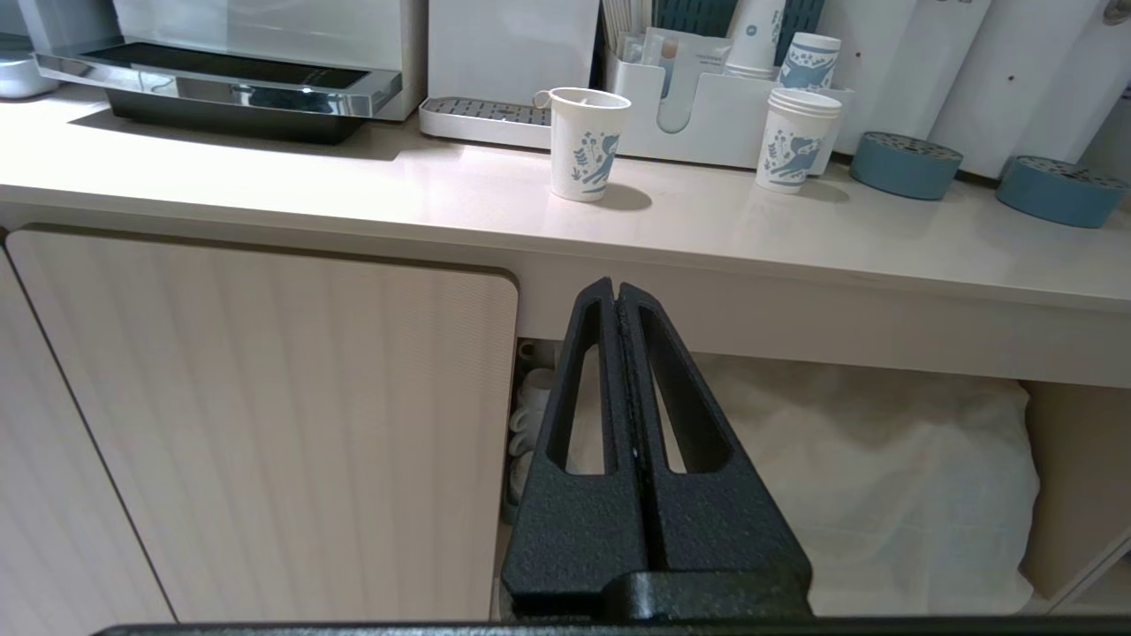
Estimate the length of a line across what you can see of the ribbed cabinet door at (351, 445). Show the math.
Physical span ≈ 40.4 cm
Opposite edges: (88, 422), (501, 459)
Span in the image = √((501 − 88)² + (459 − 422)²) = 415 px
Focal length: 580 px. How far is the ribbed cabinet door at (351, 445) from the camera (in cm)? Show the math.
Distance from the camera = focal length × physical span ÷ span in the image = 580 × 40.4 ÷ 415 = 56.5 cm
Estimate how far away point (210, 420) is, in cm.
56.1
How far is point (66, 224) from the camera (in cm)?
46.3
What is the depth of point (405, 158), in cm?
59.2
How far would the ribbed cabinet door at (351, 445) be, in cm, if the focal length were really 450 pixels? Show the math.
Distance from the camera = focal length × physical span ÷ span in the image = 450 × 40.4 ÷ 415 = 43.8 cm
